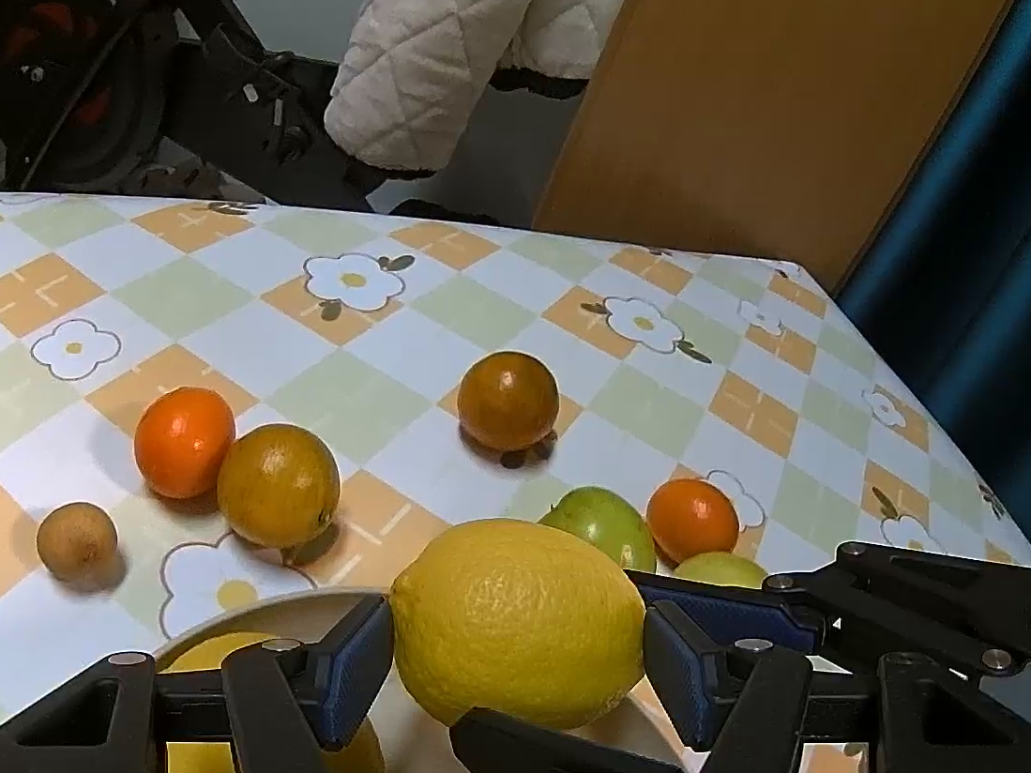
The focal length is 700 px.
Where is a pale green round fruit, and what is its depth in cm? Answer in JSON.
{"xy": [590, 514], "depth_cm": 24.9}
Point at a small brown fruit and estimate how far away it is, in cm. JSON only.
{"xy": [74, 539], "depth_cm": 19.2}
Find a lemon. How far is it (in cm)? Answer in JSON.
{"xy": [518, 619], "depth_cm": 14.4}
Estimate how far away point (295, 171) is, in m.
0.979
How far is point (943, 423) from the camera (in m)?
0.576
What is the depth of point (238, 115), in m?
0.928
